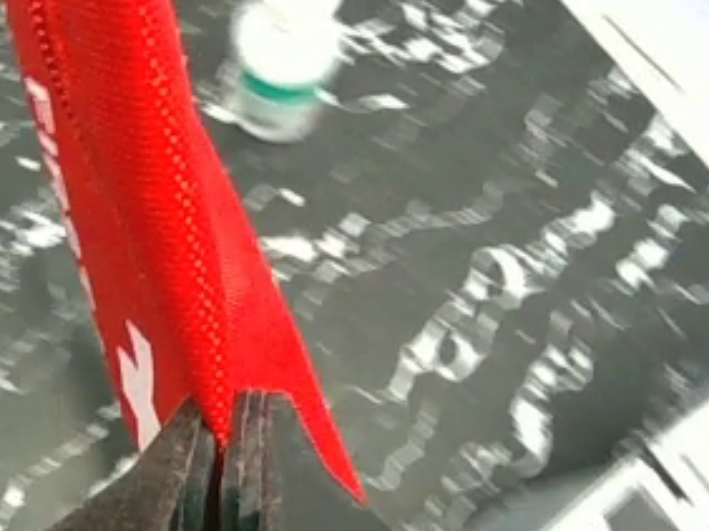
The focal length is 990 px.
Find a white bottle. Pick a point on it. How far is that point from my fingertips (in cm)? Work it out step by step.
Where the fingertips would meet: at (229, 408), depth ≈ 14.9 cm
White bottle: at (285, 28), depth ≈ 41.0 cm
Forward = object depth - fingertip depth = 41.0 - 14.9 = 26.1 cm
Right of the fingertips ≈ 0.9 cm
Down from the fingertips ≈ -12.7 cm
Distance = √(forward² + right² + down²) = √(26.1² + 0.9² + (-12.7)²) = 29.0 cm
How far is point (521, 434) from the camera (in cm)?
46.6
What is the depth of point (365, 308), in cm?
47.2
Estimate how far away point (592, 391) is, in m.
0.48
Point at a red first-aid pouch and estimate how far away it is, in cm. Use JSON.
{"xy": [194, 323], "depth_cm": 13.3}
